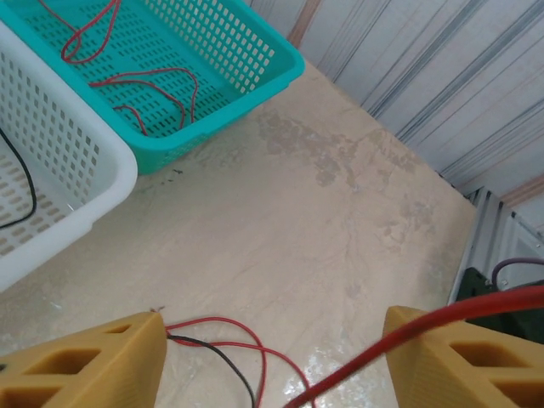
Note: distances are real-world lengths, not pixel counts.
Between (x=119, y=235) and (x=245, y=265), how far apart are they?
0.134 m

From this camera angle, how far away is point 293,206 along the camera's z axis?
433mm

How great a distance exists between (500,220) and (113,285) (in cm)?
63.7

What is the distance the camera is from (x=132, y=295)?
307mm

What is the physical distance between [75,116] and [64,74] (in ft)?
0.135

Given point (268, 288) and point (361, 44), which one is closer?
point (268, 288)

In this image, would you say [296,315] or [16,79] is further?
[296,315]

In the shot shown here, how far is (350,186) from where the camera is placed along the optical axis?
19.38 inches

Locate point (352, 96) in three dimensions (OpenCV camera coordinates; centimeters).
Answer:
(17.2, -21.7, 68.0)

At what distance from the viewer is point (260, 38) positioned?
16.86 inches

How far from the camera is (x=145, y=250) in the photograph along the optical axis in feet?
1.093

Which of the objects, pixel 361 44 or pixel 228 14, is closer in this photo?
pixel 228 14

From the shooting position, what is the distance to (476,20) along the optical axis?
1.638 ft

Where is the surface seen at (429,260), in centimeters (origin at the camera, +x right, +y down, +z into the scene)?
(23.5, 8.5, 48.0)

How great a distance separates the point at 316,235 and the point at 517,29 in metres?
0.426

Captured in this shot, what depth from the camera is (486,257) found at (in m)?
0.530

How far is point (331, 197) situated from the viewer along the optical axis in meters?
0.467
